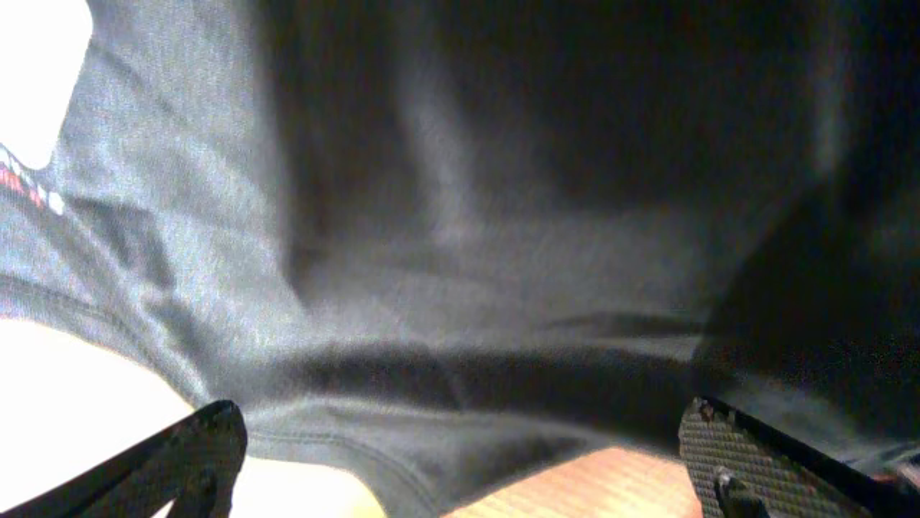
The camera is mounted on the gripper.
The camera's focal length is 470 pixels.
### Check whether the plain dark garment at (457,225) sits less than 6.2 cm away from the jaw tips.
yes

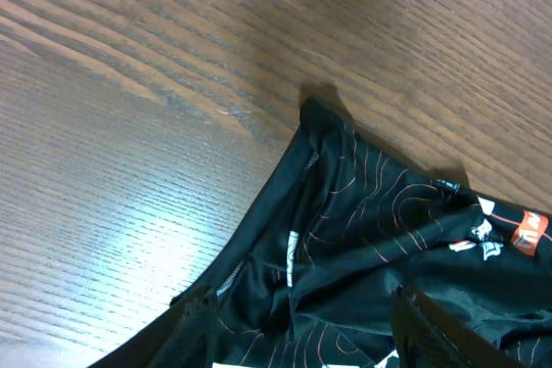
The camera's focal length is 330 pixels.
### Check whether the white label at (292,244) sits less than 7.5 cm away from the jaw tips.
no

